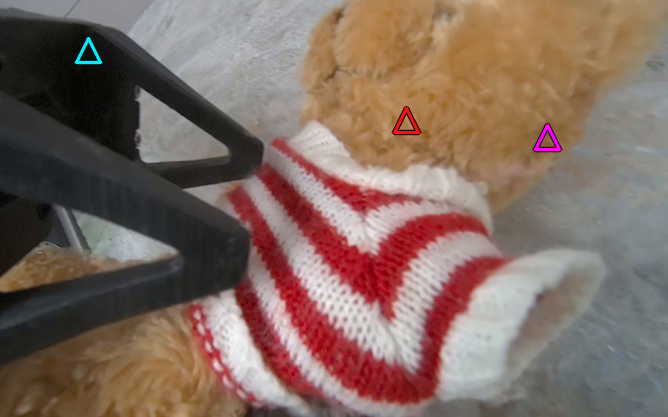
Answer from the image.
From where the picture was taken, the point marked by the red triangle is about 11.0 centimetres away.
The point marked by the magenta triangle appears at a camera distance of 11.8 centimetres.
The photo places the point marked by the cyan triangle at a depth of 10.7 centimetres.
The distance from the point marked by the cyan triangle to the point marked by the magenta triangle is 15.7 centimetres.
